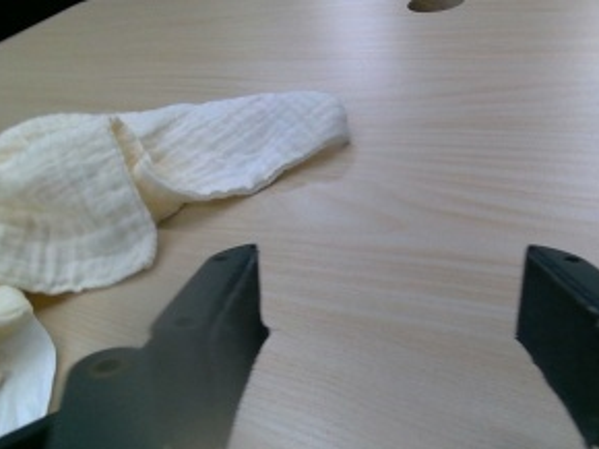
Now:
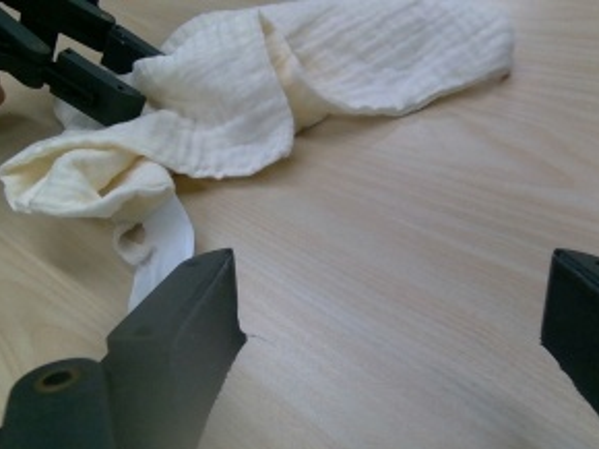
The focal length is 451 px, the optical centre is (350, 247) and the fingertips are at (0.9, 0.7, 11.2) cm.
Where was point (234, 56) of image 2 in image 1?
[91, 172]
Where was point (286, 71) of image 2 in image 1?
[136, 167]
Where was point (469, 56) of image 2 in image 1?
[305, 132]
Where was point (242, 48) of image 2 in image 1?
[100, 164]
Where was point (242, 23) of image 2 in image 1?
[97, 135]
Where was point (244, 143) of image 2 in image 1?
[105, 255]
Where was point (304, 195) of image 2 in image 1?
[164, 284]
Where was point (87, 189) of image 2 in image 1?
out of view
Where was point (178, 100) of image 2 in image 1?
[23, 210]
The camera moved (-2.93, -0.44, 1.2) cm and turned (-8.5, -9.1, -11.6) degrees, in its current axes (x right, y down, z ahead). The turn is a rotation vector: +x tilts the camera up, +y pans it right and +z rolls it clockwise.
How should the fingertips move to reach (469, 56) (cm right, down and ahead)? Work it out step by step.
Match in image 1: (305, 132)
Lens distortion: small
Corrected for the turn = (305, 132) rotated by (8.5, 9.1, 11.6) degrees = (408, 58)
Disparity in x = 408 - 469 = -61 px
Pixels from centre = 408 - 350 = 58 px
Depth = (focal length × move right - pixels from centre × move ahead) / disparity = (451 × (-2.93) - 58 × 1.2) / (-61) = (-1321.43 - 69.6) / (-61) = -1391.03 / (-61) = 22.8 cm
Right of the camera = (x - centre x) × depth / focal length = (469 - 350) × 22.8 / 451 = 6.0 cm
Down from the camera = (y - centre y) × depth / focal length = (56 - 247) × 22.8 / 451 = -9.7 cm
Offset = (right, down, depth) - fingertips = (6.0, -9.7, 22.8) - (0.9, 0.7, 11.2) = (5.1, -10.4, 11.6) cm
Between the fingers? no
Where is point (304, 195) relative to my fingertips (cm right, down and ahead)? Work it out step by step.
Match in image 1: (164, 284)
Lens distortion: small
Corrected for the turn = (164, 284) rotated by (8.5, 9.1, 11.6) degrees = (246, 188)
Disparity in x = 246 - 304 = -58 px
Pixels from centre = 246 - 350 = -104 px
Depth = (focal length × move right - pixels from centre × move ahead) / disparity = (451 × (-2.93) - (-104) × 1.2) / (-58) = (-1321.43 - (-124.8)) / (-58) = -1196.63 / (-58) = 20.6 cm
Right of the camera = (x - centre x) × depth / focal length = (304 - 350) × 20.6 / 451 = -2.1 cm
Down from the camera = (y - centre y) × depth / focal length = (195 - 247) × 20.6 / 451 = -2.4 cm
Offset = (right, down, depth) - fingertips = (-2.1, -2.4, 20.6) - (0.9, 0.7, 11.2) = (-3.0, -3.1, 9.4) cm
Between the fingers? no
